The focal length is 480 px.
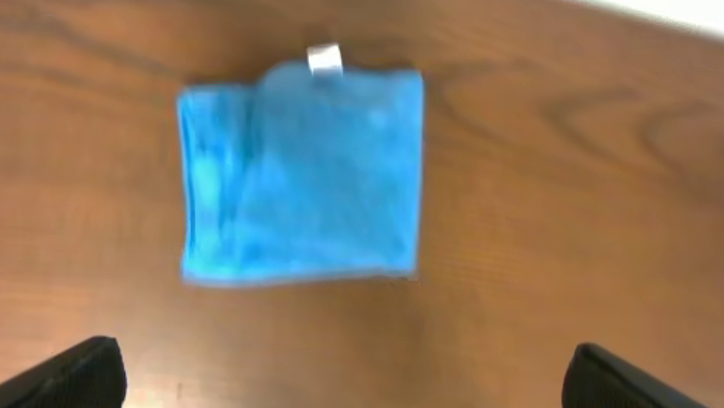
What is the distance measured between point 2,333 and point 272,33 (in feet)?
0.860

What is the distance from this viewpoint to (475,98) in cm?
38.7

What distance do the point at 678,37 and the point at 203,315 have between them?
484 millimetres

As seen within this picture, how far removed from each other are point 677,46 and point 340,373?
42.4 cm

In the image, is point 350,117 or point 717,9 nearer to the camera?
point 350,117

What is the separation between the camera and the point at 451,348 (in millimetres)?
362

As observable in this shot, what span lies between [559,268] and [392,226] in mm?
157

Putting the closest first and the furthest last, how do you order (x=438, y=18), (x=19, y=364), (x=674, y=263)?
1. (x=19, y=364)
2. (x=438, y=18)
3. (x=674, y=263)

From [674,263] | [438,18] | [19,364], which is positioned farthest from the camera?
[674,263]

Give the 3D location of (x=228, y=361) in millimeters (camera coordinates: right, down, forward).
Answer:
(-89, 104, 317)

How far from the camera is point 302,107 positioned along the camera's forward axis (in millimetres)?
310

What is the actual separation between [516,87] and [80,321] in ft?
1.192

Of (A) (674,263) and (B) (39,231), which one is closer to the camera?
(B) (39,231)

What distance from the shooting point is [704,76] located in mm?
460

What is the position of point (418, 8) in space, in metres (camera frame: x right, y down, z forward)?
(0.045, -0.156, 0.380)

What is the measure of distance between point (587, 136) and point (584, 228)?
78 mm

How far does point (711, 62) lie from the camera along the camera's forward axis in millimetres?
464

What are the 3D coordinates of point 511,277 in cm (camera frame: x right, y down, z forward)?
(11.7, 5.7, 38.2)

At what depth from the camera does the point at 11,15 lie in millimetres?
296

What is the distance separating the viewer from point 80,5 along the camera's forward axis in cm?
30.8

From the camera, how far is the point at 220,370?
315 mm

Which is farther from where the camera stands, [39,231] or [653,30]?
[653,30]

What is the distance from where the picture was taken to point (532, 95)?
40.3 cm
